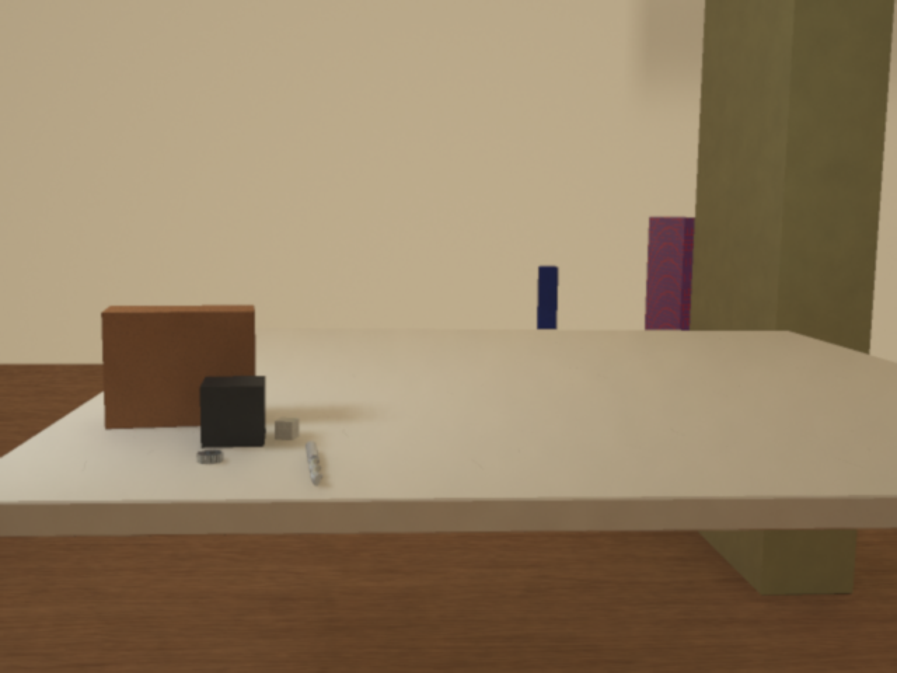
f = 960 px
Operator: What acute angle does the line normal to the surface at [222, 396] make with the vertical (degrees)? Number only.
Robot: 90
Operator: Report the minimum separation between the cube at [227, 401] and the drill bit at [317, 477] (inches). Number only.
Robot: 1.9
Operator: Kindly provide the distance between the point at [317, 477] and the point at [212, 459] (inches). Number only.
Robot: 4.9
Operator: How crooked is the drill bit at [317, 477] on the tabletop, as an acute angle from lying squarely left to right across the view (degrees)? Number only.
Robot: 79
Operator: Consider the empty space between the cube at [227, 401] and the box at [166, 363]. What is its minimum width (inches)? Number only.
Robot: 1.5
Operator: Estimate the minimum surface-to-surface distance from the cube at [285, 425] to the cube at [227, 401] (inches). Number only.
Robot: 0.4
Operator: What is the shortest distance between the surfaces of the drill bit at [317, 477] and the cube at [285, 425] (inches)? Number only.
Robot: 2.0
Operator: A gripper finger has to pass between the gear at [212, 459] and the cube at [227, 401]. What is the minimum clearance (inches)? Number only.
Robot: 1.5
